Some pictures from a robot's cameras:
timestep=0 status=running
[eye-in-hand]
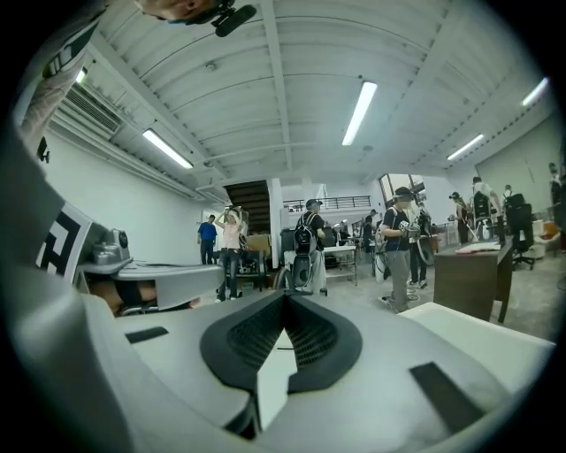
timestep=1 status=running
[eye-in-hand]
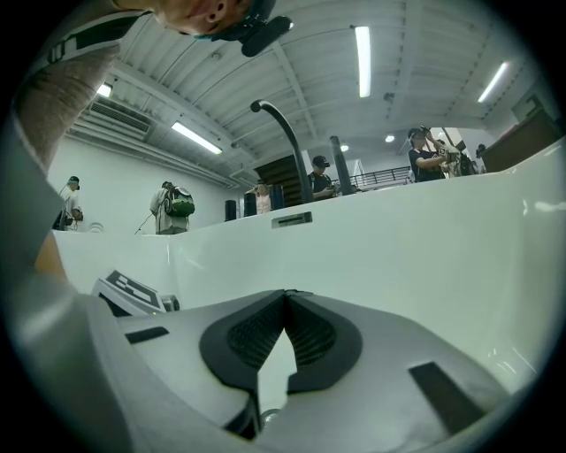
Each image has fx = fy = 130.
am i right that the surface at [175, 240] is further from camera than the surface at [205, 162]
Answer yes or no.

No.

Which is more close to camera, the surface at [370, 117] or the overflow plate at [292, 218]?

overflow plate at [292, 218]

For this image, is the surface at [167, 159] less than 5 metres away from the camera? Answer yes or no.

Yes.

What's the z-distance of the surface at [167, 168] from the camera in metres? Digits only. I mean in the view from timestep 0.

2.53

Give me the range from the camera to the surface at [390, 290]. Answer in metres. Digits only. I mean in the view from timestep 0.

1.75

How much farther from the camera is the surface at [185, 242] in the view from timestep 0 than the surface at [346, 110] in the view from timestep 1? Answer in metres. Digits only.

1.45

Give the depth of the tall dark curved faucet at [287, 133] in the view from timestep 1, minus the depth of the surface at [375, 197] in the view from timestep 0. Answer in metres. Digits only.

-4.58

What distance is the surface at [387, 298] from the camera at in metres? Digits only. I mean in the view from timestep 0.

1.49

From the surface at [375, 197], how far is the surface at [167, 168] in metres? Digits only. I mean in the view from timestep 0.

7.17

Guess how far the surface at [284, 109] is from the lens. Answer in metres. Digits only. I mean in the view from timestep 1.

2.07

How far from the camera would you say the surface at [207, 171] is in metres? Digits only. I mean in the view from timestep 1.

3.25

